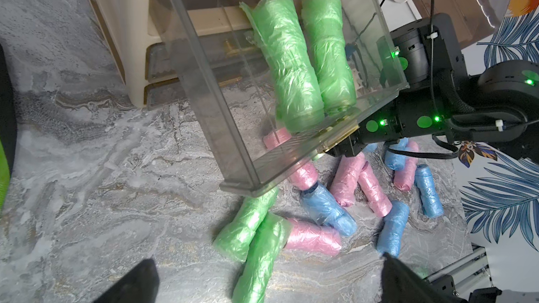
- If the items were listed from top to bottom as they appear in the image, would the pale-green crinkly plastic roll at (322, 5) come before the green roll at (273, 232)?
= yes
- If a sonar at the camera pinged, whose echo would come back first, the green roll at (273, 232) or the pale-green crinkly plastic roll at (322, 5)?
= the pale-green crinkly plastic roll
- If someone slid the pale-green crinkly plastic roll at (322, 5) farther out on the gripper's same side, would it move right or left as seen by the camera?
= right
